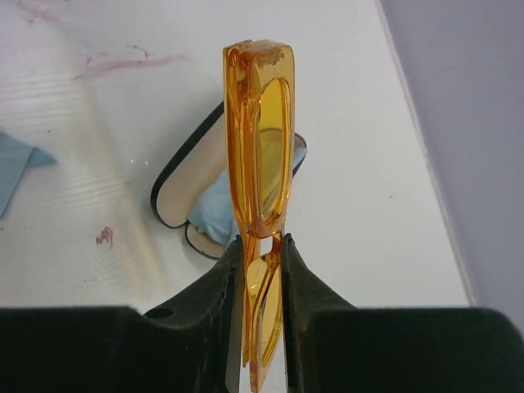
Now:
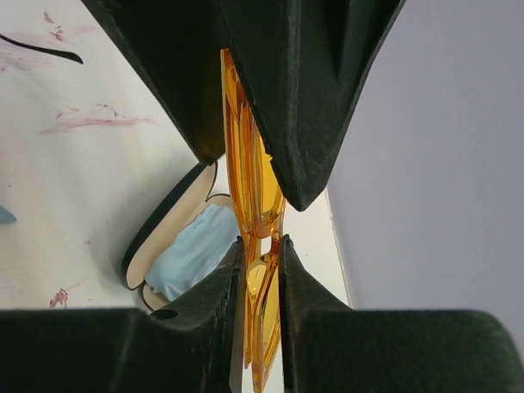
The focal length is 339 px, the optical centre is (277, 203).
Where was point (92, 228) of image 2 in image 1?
[131, 169]
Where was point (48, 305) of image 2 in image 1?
[94, 243]
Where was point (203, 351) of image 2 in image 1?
on the gripper
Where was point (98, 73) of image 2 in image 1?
[124, 14]
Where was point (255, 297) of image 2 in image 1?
moved
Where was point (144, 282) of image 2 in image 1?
[188, 221]
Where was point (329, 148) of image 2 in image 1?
moved
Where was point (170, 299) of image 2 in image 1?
[214, 238]
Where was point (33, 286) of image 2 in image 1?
[79, 223]
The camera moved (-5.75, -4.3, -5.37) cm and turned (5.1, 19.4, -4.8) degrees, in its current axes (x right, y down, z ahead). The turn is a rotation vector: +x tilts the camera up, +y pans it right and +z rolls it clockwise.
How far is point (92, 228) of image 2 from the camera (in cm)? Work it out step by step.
In image 1: (131, 169)
Lens distortion: small
With the camera's turn undone = (131, 169) rotated by (-5.1, -19.4, 4.8) degrees = (-30, 174)
Parallax in x = -30 - 92 = -122 px
Pixels from centre = -30 - 277 = -307 px
Depth = (focal length * move right - pixels from centre * move ahead) / parallax = (339 * (-5.75) - (-307) * (-5.37)) / (-122) = (-1949.25 - 1648.59) / (-122) = -3597.84 / (-122) = 29.5 cm
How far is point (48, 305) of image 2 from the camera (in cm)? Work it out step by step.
In image 1: (94, 243)
Lens distortion: small
With the camera's turn undone = (94, 243) rotated by (-5.1, -19.4, 4.8) degrees = (-107, 265)
Parallax in x = -107 - 48 = -155 px
Pixels from centre = -107 - 277 = -384 px
Depth = (focal length * move right - pixels from centre * move ahead) / parallax = (339 * (-5.75) - (-384) * (-5.37)) / (-155) = (-1949.25 - 2062.08) / (-155) = -4011.33 / (-155) = 25.9 cm
